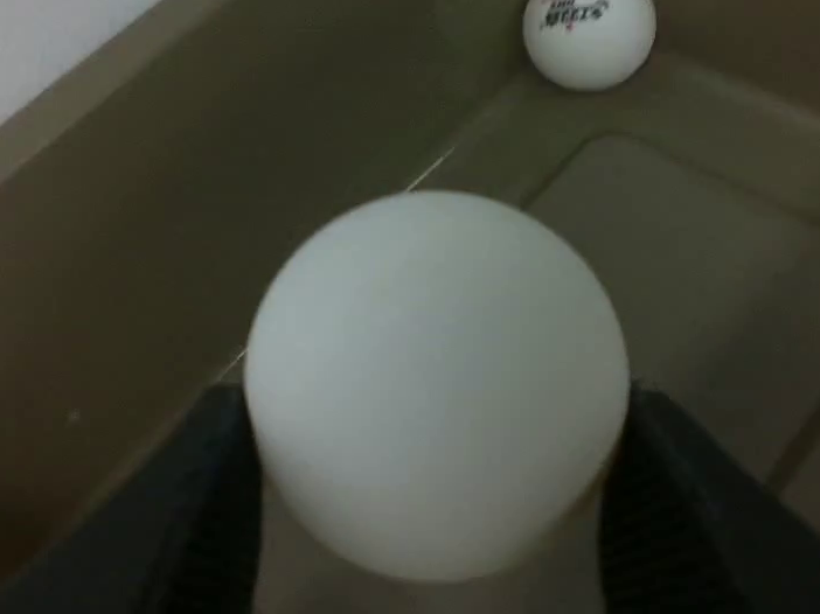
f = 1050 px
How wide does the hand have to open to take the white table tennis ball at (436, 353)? 3.7 cm
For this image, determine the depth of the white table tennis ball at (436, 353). 10.2 cm
